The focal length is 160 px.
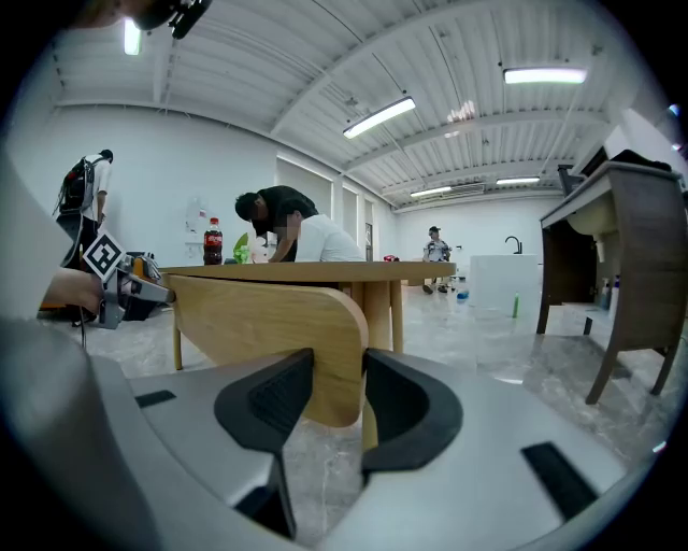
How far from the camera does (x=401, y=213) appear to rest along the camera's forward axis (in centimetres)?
554.1

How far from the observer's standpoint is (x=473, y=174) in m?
3.05

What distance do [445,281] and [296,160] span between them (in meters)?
3.74

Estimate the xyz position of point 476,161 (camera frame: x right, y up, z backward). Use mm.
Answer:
(3238, 2618, -2769)

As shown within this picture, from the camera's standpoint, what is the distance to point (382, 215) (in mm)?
5229

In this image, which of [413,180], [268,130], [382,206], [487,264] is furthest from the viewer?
[382,206]

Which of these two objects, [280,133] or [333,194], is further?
[333,194]

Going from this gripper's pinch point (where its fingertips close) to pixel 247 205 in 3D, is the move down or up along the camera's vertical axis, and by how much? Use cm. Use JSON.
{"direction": "up", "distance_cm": 57.0}

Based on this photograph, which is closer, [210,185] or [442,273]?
[442,273]

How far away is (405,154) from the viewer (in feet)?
8.99

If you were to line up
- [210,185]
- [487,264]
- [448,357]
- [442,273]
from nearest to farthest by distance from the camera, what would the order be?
1. [442,273]
2. [448,357]
3. [487,264]
4. [210,185]

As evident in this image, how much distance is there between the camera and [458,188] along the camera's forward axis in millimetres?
3870

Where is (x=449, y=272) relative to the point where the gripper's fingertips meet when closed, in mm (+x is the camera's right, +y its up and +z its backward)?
(122, 51, -47)

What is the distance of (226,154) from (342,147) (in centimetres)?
225.0

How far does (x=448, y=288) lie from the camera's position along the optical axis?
9.149 ft

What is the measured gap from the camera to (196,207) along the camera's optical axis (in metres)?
1.47

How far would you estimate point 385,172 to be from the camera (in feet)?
12.80

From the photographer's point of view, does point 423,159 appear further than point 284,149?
Yes

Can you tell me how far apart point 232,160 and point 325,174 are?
2068 mm

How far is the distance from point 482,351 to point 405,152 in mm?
3853

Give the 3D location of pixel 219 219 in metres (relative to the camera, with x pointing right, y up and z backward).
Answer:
(-1.701, 0.727, -1.895)

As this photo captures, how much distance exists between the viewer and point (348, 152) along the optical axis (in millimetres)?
3111

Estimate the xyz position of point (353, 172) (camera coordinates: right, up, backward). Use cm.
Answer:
(29.4, 253.5, -380.1)

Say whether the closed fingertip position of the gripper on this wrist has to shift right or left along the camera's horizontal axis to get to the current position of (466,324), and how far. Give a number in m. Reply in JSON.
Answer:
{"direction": "right", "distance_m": 0.972}

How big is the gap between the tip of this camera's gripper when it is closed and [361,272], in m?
0.06

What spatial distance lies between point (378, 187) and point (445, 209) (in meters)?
2.31

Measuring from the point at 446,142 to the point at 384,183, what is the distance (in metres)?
2.24
